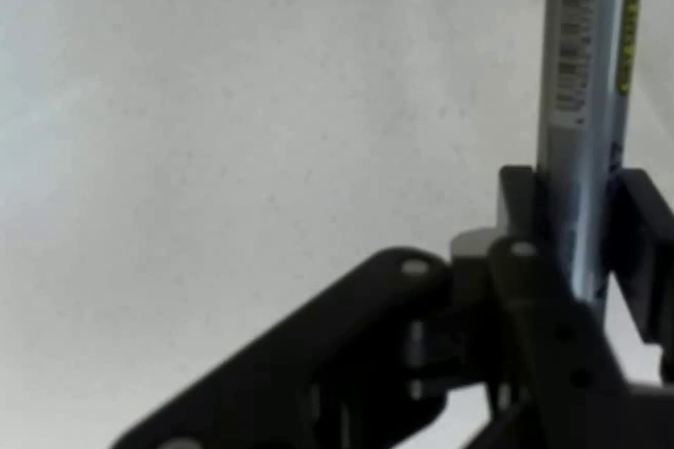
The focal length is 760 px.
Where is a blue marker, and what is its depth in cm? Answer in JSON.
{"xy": [591, 28], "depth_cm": 14.5}
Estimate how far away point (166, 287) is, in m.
0.41
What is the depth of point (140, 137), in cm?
38.0
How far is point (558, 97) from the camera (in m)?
0.15
